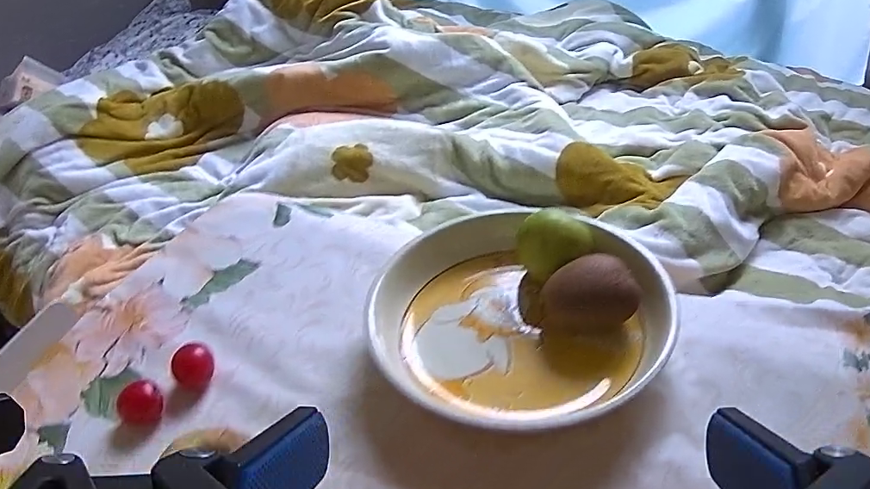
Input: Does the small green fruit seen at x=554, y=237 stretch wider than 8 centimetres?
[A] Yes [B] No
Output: B
